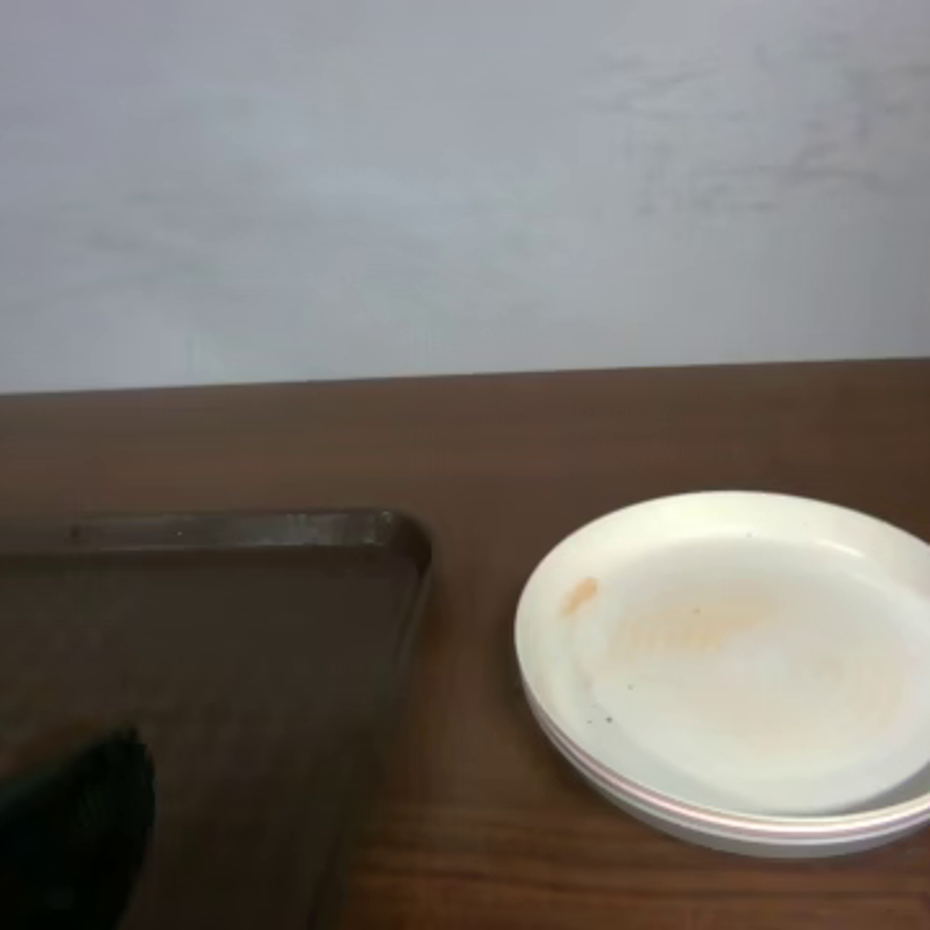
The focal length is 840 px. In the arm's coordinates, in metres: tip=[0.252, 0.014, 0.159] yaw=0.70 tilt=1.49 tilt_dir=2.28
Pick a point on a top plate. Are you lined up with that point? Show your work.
Top plate: pixel (765, 657)
Spot straight below the gripper: below the image
Offset right in the image ≈ 0.073 m
Offset up in the image ≈ 0.191 m
Image right, in the arm's axes = (cos(yaw), sin(yaw)) = (cos(0.70), sin(0.70)) = (0.765, 0.644)
Image up, in the arm's axes = (-sin(yaw), cos(yaw)) = (-0.644, 0.765)
Move = offset right · image right + offset up · image up = 0.073 · (0.765, 0.644) + 0.191 · (-0.644, 0.765) = (-0.067, 0.193) m
Goal = tip + move = (0.252, 0.014) + (-0.067, 0.193) = (0.185, 0.207) m
Distance to move = √((-0.067)² + 0.193²) = 0.204 m
Lined up (within 0.02 m)? 0.204 ≥ 0.02, so no
